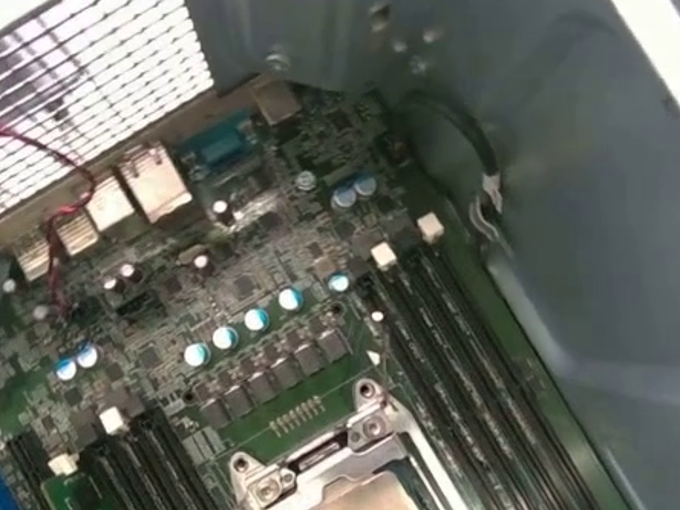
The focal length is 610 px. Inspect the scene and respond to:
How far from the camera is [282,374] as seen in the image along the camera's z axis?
0.225 metres

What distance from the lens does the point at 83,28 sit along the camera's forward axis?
0.464 feet

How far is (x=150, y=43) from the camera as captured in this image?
0.162 metres

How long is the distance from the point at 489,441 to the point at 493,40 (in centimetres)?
14.4

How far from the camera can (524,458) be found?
229mm

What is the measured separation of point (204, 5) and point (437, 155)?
0.099 meters

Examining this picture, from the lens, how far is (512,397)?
0.761 ft

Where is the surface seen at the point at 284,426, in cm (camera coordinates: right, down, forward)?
(-2.1, 6.6, 22.7)

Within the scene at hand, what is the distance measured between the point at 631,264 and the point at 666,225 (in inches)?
0.89

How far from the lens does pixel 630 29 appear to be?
3.69 inches

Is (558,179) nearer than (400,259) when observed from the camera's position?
Yes

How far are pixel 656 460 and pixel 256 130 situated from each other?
17.9cm

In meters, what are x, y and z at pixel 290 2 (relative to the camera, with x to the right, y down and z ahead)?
(-0.012, -0.059, 0.146)

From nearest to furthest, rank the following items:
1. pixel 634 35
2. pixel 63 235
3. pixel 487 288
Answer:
pixel 634 35 → pixel 63 235 → pixel 487 288

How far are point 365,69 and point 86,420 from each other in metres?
0.155

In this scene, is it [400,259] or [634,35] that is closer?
[634,35]

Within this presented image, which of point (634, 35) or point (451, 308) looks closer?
point (634, 35)

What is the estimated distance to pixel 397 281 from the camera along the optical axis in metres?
0.233

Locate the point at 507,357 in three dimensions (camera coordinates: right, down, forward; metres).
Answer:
(0.063, 0.039, 0.230)

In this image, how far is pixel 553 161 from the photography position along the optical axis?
16.1 centimetres

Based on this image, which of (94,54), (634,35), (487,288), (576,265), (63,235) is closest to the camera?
(634,35)

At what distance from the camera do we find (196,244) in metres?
0.235

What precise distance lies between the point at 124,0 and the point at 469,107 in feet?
0.321
